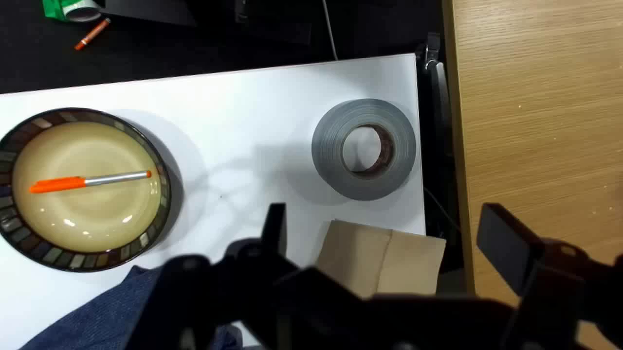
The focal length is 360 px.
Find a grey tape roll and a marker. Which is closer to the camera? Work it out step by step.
Grey tape roll: at (366, 185), depth ≈ 52.7 cm
Marker: at (104, 23), depth ≈ 103.2 cm
Comparison: 52.7 < 103.2
Closer to the camera: grey tape roll
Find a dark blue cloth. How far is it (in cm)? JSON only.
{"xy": [96, 327], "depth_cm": 48.3}
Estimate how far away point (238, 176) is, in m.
0.523
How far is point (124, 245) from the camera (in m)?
0.473
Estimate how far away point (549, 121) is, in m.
0.386
